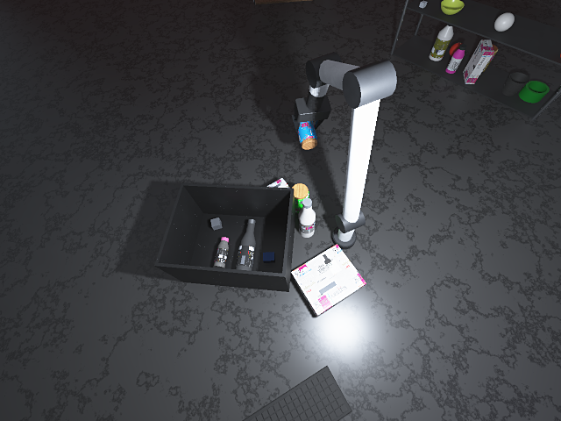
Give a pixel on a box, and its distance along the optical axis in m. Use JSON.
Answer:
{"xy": [327, 280], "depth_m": 0.904}

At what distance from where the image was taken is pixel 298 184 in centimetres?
101.3

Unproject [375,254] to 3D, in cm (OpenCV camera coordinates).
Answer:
(35.4, 16.5, 99.2)

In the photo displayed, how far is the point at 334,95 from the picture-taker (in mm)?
1408

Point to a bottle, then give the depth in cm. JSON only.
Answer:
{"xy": [307, 218], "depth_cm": 91.1}

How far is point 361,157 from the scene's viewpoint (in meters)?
0.623

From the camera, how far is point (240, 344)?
0.888 metres

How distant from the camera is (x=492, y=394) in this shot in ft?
2.539

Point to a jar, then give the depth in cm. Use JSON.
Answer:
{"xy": [307, 135], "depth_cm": 91.7}

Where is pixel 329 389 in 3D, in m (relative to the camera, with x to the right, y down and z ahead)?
(0.145, 0.536, 0.796)

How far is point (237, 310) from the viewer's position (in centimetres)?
93.9

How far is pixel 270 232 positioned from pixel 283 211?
10.2 centimetres

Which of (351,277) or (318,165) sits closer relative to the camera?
(351,277)

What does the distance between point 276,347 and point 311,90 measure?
803 mm

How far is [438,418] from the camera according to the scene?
2.486ft

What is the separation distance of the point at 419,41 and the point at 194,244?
66.11 inches

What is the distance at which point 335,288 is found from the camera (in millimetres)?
890

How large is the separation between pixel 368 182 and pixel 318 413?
2.756 ft

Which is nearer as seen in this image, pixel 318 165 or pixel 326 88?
pixel 326 88
